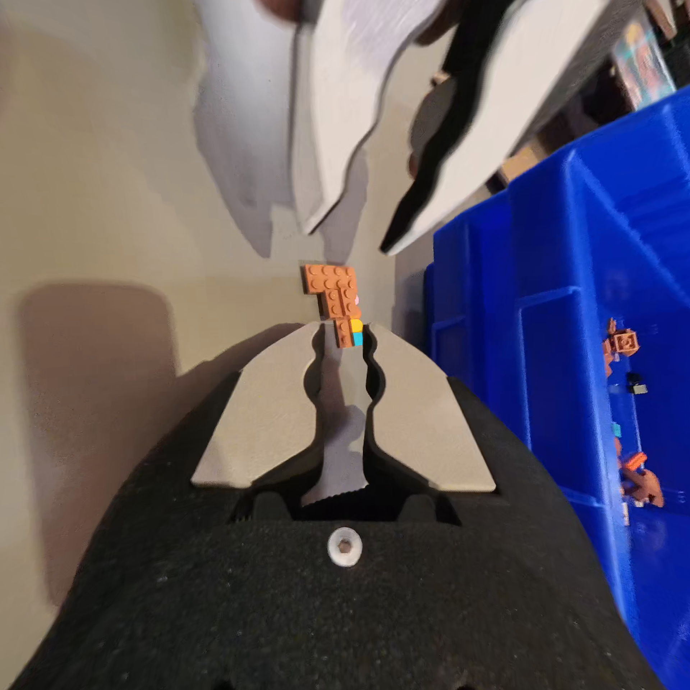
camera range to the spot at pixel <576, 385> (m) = 0.108
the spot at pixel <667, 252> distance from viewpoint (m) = 0.188
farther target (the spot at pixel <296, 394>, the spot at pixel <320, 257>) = spot at pixel <320, 257>
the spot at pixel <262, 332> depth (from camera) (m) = 0.151
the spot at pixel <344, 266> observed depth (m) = 0.174
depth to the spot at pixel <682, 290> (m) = 0.242
